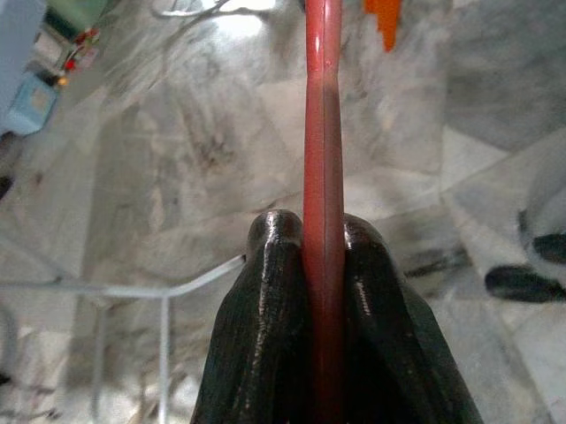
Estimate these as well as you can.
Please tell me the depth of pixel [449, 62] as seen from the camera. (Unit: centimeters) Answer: ~97.1 cm
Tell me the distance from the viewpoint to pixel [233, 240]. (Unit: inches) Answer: ~40.3 in
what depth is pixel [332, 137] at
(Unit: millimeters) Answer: ~87 mm
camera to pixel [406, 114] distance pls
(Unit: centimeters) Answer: ~95.7 cm
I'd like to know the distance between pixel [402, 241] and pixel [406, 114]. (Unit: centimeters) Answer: ~35.7 cm
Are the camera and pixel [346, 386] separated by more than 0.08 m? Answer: no
